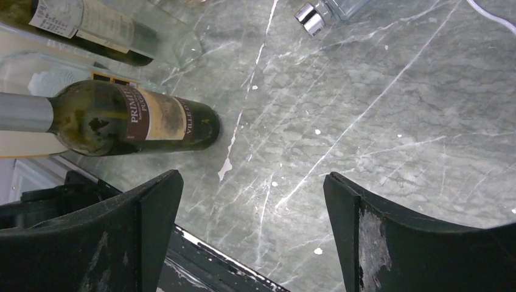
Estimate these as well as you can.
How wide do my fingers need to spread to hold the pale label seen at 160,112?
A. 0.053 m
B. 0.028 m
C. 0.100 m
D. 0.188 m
A
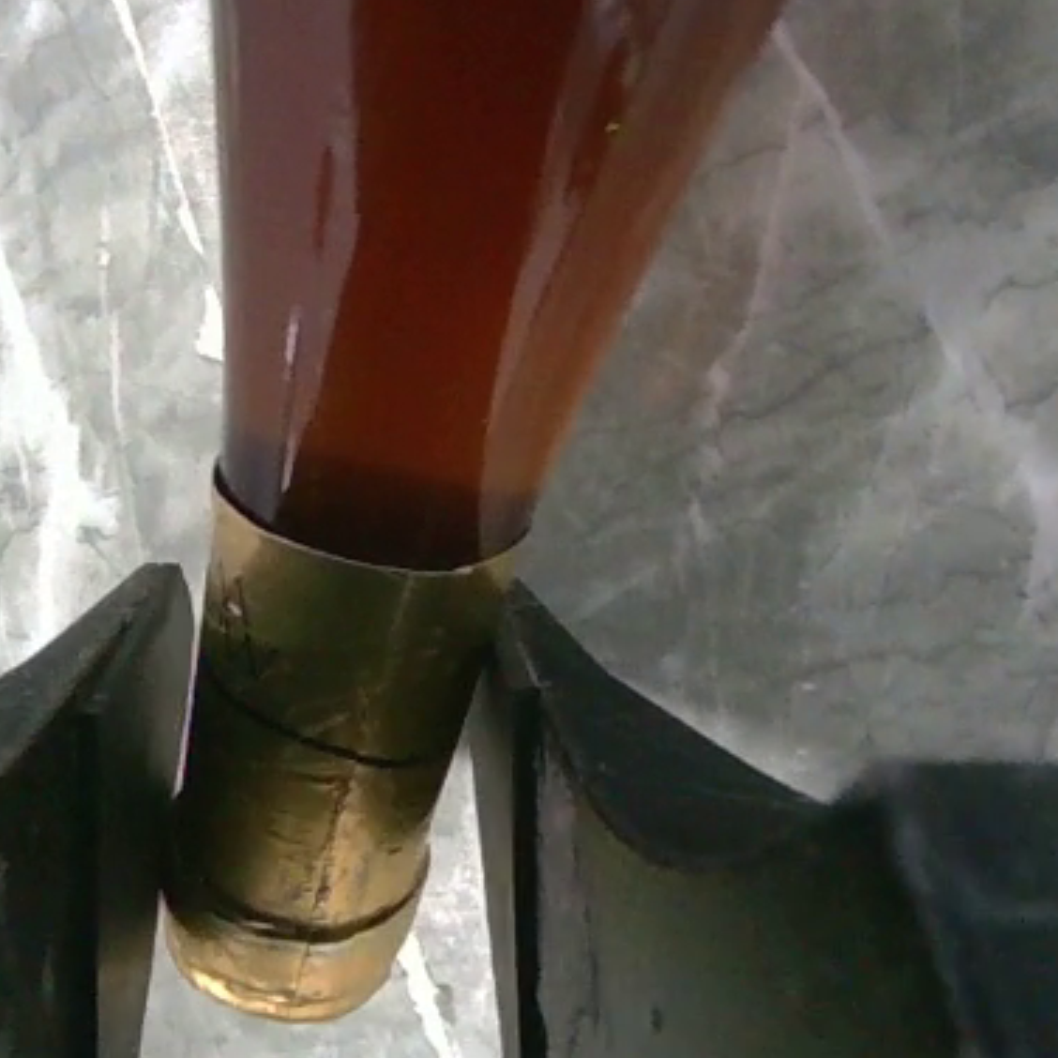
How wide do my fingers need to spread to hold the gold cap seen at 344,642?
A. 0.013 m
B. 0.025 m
B
